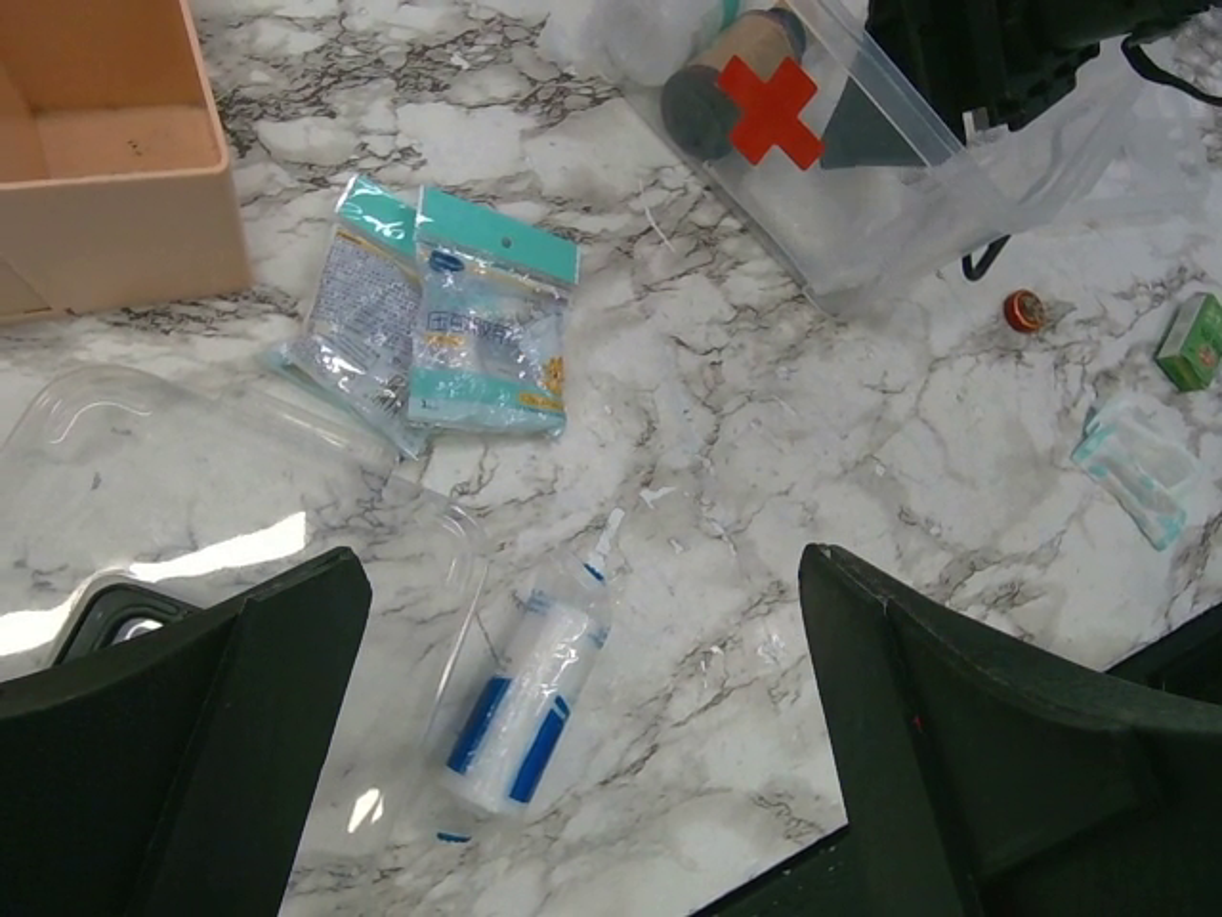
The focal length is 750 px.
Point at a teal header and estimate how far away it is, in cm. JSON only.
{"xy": [461, 224], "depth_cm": 31.2}
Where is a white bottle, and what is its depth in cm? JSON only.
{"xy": [499, 759], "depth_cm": 27.2}
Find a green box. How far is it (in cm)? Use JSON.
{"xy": [1190, 352], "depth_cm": 47.3}
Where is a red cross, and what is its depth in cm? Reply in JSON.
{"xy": [774, 104], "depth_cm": 32.0}
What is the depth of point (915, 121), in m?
0.281
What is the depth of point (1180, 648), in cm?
44.4
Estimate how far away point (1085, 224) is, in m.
0.488
